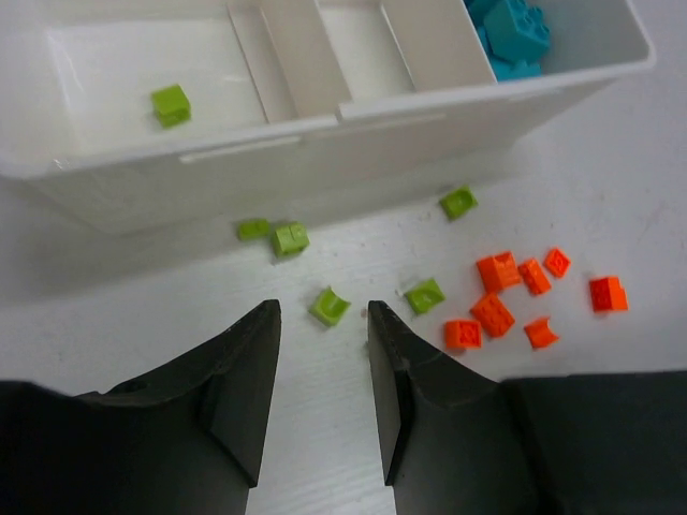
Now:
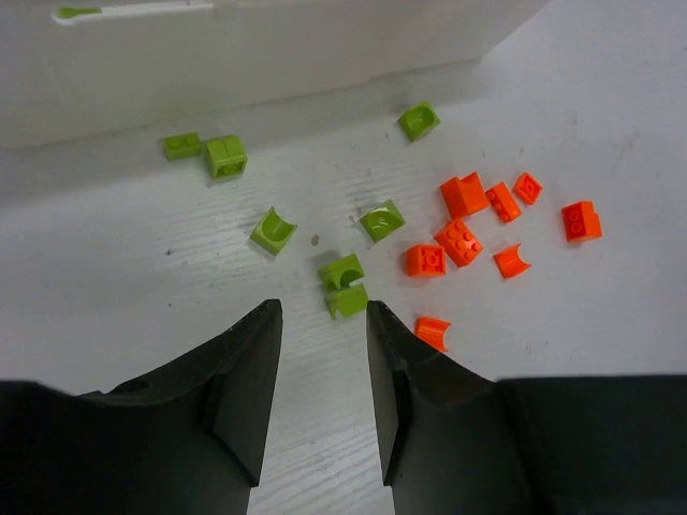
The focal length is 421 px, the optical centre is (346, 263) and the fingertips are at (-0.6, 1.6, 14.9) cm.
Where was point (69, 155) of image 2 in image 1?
[158, 237]
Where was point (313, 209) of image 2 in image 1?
[364, 285]
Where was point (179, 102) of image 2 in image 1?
[254, 195]
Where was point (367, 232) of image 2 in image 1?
[411, 306]
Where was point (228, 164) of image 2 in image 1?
[292, 247]
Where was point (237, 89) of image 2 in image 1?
[304, 184]
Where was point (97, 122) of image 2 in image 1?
[185, 214]
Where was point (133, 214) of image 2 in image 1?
[209, 289]
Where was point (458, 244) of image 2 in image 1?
[493, 317]
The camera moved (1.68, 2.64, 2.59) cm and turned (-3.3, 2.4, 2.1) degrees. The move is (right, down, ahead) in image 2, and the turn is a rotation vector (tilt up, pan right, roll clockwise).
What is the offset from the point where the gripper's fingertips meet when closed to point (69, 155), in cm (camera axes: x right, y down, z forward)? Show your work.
Same point in image 1: (158, 237)
Lens distortion: small
With the camera's turn undone = (158, 237) rotated by (3.3, -2.4, -2.1) degrees = (134, 219)
Shift in x = 134 − 69 = 65 px
Pixels from centre = 134 − 346 = -212 px
Depth = (focal length × move right − pixels from centre × move ahead) / shift = (421 × 1.68 − (-212) × 2.59) / 65 = (707.28 − (-549.08)) / 65 = 1256.36 / 65 = 19.3 cm
Right of the camera ≈ -12.8 cm
Down from the camera ≈ -5.1 cm
Offset = (right, down, depth) − fingertips = (-12.8, -5.1, 19.3) − (-0.6, 1.6, 14.9) = (-12.2, -6.7, 4.4) cm
Between the fingers? no
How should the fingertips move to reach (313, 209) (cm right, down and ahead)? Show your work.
Same point in image 1: (364, 285)
Lens distortion: small
With the camera's turn undone = (364, 285) rotated by (3.3, -2.4, -2.1) degrees = (347, 260)
Shift in y = 260 − 209 = 51 px
Pixels from centre = 260 − 263 = -3 px
Depth = (focal length × move down − pixels from centre × move ahead) / shift = (421 × 2.64 − (-3) × 2.59) / 51 = (1111.44 − (-7.77)) / 51 = 1119.21 / 51 = 21.9 cm
Right of the camera = (x − centre x) × depth / focal length = (313 − 346) × 21.9 / 421 = -1.7 cm
Down from the camera = (y − centre y) × depth / focal length = (209 − 263) × 21.9 / 421 = -2.8 cm
Offset = (right, down, depth) − fingertips = (-1.7, -2.8, 21.9) − (-0.6, 1.6, 14.9) = (-1.1, -4.4, 7.0) cm
Between the fingers? no
